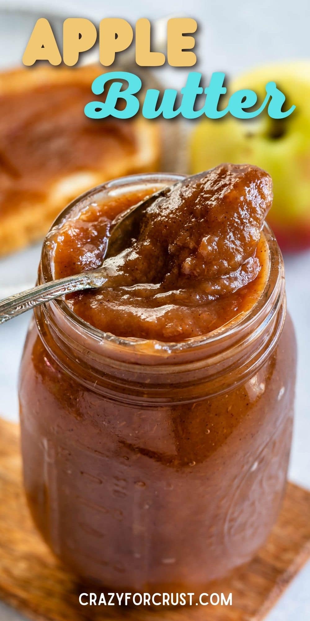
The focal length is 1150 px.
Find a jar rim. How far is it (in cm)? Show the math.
Pixel: (158, 344)
Edge pixels: (45, 239), (263, 319)
Span in the image = √((263 − 45)² + (319 − 239)²) = 232 px
True span ≈ 6.5 cm
Distance from the camera = focal length × true span ÷ span in the image = 1150 × 6.5 ÷ 232 = 32.2 cm
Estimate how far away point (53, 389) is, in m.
0.344
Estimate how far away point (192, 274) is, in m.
0.331
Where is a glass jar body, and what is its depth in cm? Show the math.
Pixel: (155, 471)
Edge pixels: (24, 473), (287, 466)
Span in the image = √((287 − 24)² + (473 − 466)²) = 263 px
True span ≈ 8.1 cm
Distance from the camera = focal length × true span ÷ span in the image = 1150 × 8.1 ÷ 263 = 35.4 cm
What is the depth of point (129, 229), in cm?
34.8
